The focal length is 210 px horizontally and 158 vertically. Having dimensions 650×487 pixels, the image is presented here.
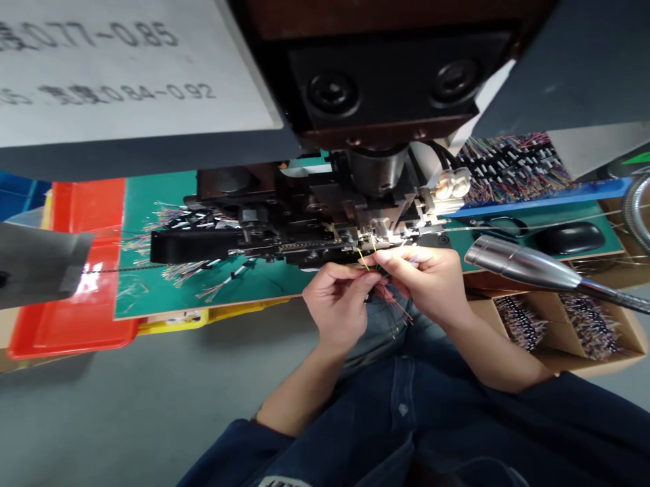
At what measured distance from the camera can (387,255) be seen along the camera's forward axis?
0.199 meters

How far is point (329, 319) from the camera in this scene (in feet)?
0.768

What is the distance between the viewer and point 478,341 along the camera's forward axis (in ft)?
0.707

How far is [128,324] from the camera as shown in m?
0.566

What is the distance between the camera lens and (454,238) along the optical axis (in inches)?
12.36

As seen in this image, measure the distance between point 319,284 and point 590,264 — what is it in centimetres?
95.2

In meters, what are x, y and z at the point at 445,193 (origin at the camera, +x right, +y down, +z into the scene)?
(0.106, -0.059, 0.173)

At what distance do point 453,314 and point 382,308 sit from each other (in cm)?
18.6

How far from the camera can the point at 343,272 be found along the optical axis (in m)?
0.226

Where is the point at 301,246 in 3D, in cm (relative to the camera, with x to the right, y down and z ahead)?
(-2.3, 0.4, 23.4)

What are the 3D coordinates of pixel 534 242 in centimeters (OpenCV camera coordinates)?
(33.5, -0.3, 28.3)

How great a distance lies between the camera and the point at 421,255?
20.4 cm

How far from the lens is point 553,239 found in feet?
0.893

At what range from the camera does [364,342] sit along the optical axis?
0.362 m
